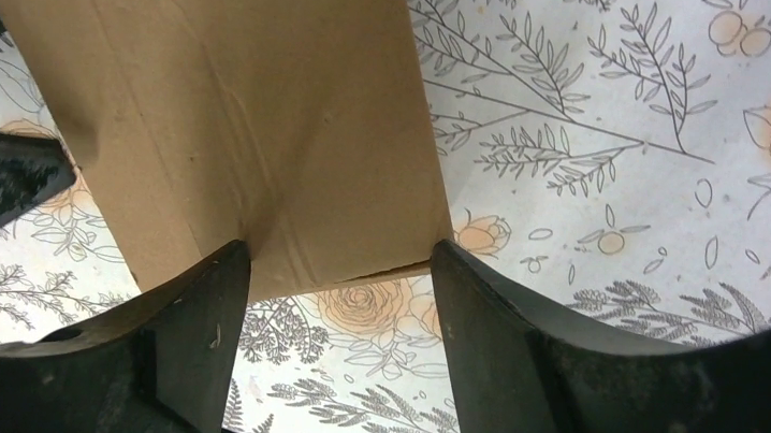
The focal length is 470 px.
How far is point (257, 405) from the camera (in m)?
0.230
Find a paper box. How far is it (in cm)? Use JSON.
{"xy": [216, 43], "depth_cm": 12.7}
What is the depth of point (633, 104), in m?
0.151
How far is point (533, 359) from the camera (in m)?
0.070
